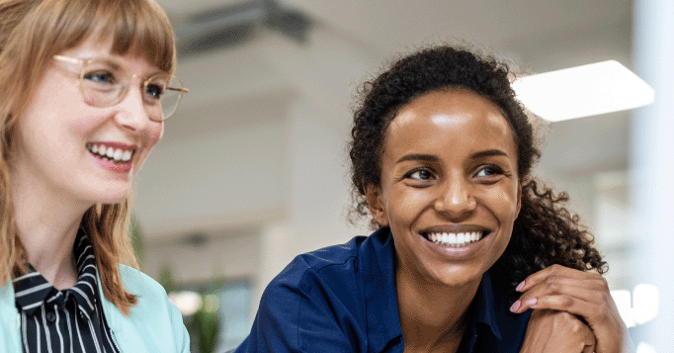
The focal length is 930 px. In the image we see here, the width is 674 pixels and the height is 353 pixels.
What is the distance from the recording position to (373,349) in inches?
57.1

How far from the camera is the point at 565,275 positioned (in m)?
1.43

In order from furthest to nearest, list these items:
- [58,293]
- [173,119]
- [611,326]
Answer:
[173,119]
[611,326]
[58,293]

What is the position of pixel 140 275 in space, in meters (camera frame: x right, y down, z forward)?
(-0.29, 0.14, 1.33)

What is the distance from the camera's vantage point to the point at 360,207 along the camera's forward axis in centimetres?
177

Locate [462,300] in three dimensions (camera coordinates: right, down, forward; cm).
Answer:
(20, 20, 151)

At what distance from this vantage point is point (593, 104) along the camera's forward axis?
20.2 ft

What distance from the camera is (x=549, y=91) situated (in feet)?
19.7

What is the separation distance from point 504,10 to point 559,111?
1.44m

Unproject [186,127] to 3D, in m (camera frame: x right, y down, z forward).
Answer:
(-1.26, -0.41, 7.73)

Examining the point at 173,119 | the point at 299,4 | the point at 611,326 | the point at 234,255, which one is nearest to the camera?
the point at 611,326

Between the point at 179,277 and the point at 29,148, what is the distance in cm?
998

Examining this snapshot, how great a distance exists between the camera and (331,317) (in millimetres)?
1400

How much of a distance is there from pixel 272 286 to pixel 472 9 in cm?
391

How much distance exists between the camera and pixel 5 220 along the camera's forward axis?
1.08m

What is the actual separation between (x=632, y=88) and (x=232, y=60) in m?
2.81

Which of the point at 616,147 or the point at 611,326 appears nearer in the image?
the point at 611,326

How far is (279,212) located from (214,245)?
12.4ft

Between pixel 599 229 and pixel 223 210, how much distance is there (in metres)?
3.70

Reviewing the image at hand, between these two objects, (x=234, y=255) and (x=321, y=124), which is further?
(x=234, y=255)

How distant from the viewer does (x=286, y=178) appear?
272 inches

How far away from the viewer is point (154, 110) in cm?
117

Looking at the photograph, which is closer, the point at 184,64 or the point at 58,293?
the point at 58,293
